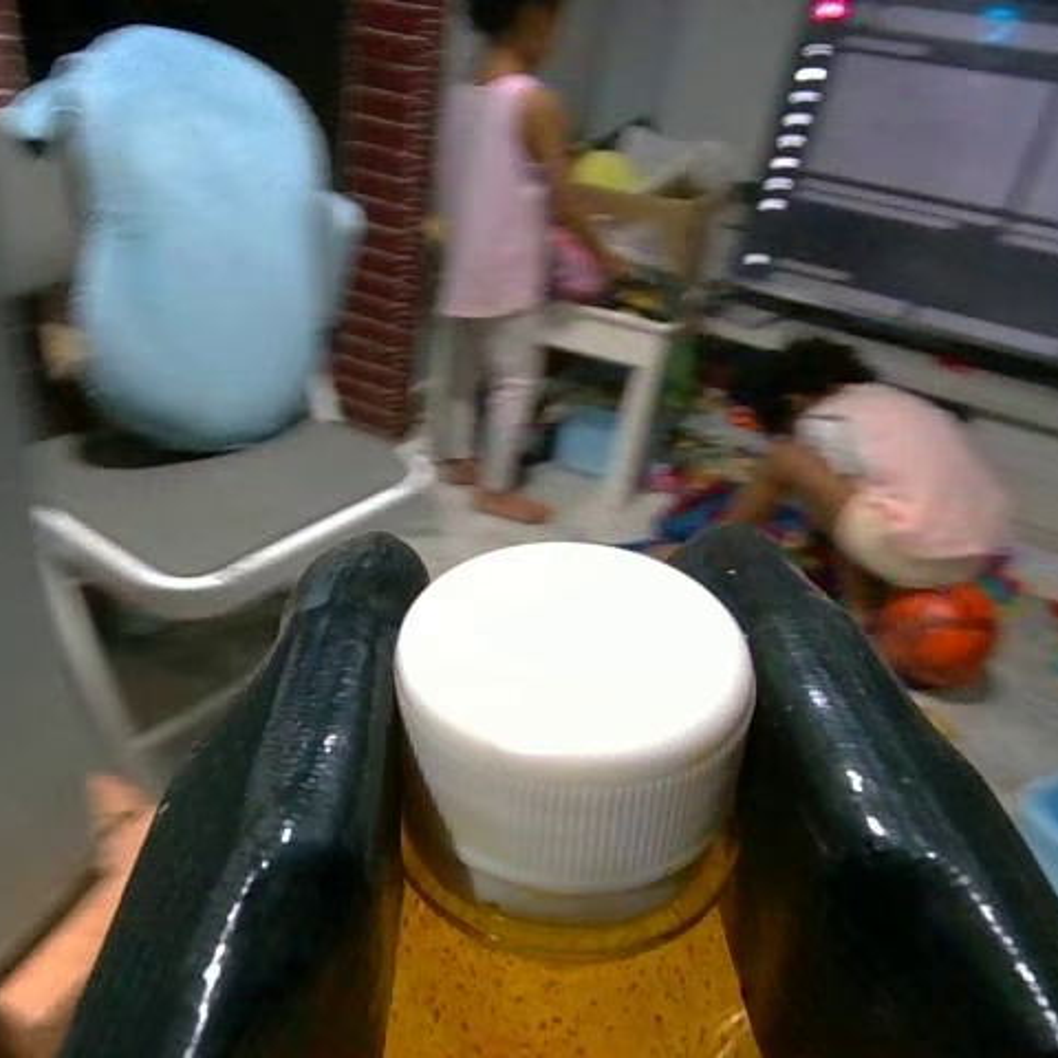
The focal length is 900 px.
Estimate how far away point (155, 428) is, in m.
0.953
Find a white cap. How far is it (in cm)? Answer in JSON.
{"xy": [574, 682], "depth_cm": 6.5}
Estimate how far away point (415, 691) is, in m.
0.065
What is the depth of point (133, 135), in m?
0.918
